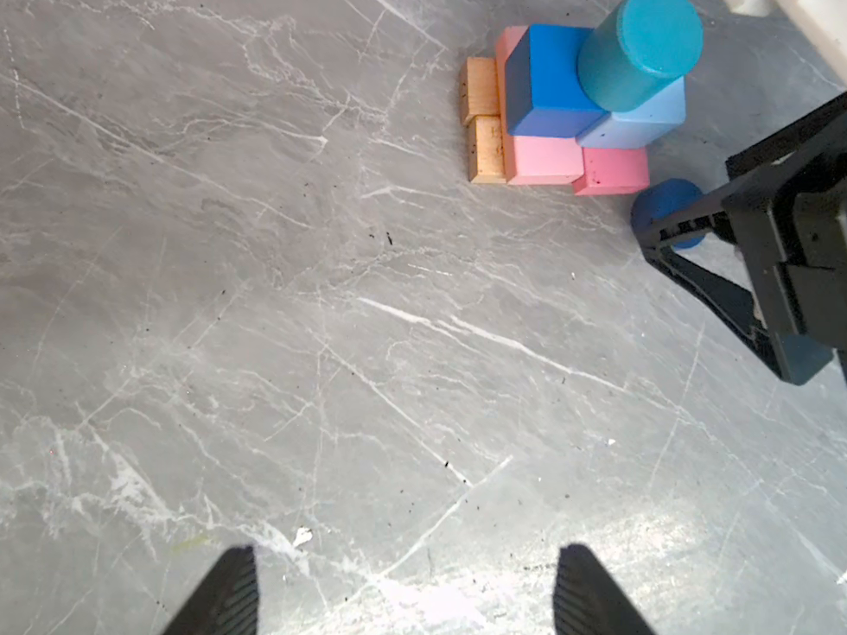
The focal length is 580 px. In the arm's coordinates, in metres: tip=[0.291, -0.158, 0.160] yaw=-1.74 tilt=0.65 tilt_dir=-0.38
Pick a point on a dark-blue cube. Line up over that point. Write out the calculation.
Dark-blue cube: pixel (546, 105)
Spot straight below the gripper: (345, 448)
Error right in the image ≈ 0.066 m
Error up in the image ≈ 0.117 m
Image right, in the arm's axes = (cos(yaw), sin(yaw)) = (cos(-1.74), sin(-1.74)) = (-0.168, -0.986)
Image up, in the arm's axes = (-sin(yaw), cos(yaw)) = (0.986, -0.168)
Move = error right * image right + error up * image up = 0.066 * (-0.168, -0.986) + 0.117 * (0.986, -0.168) = (0.104, -0.085) m
New position = tip + move = (0.291, -0.158) + (0.104, -0.085) = (0.395, -0.243) m
Length of the move = sqrt(0.104^2 + (-0.085)^2) = 0.134 m
Already lined up (within 0.02 m)? 0.134 >= 0.02, so no
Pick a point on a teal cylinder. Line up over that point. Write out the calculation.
Teal cylinder: pixel (645, 45)
Spot straight below the gripper: (345, 448)
Error right in the image ≈ 0.085 m
Error up in the image ≈ 0.123 m
Image right, in the arm's axes = (cos(yaw), sin(yaw)) = (cos(-1.74), sin(-1.74)) = (-0.168, -0.986)
Image up, in the arm's axes = (-sin(yaw), cos(yaw)) = (0.986, -0.168)
Move = error right * image right + error up * image up = 0.085 * (-0.168, -0.986) + 0.123 * (0.986, -0.168) = (0.107, -0.104) m
New position = tip + move = (0.291, -0.158) + (0.107, -0.104) = (0.398, -0.262) m
Length of the move = sqrt(0.107^2 + (-0.104)^2) = 0.149 m
Already lined up (within 0.02 m)? 0.149 >= 0.02, so no
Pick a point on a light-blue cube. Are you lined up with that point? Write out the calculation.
Light-blue cube: pixel (633, 127)
Spot straight below the gripper: (345, 448)
Error right in the image ≈ 0.101 m
Error up in the image ≈ 0.113 m
Image right, in the arm's axes = (cos(yaw), sin(yaw)) = (cos(-1.74), sin(-1.74)) = (-0.168, -0.986)
Image up, in the arm's axes = (-sin(yaw), cos(yaw)) = (0.986, -0.168)
Move = error right * image right + error up * image up = 0.101 * (-0.168, -0.986) + 0.113 * (0.986, -0.168) = (0.094, -0.119) m
New position = tip + move = (0.291, -0.158) + (0.094, -0.119) = (0.385, -0.277) m
Length of the move = sqrt(0.094^2 + (-0.119)^2) = 0.152 m
Lined up (within 0.02 m)? 0.152 >= 0.02, so no
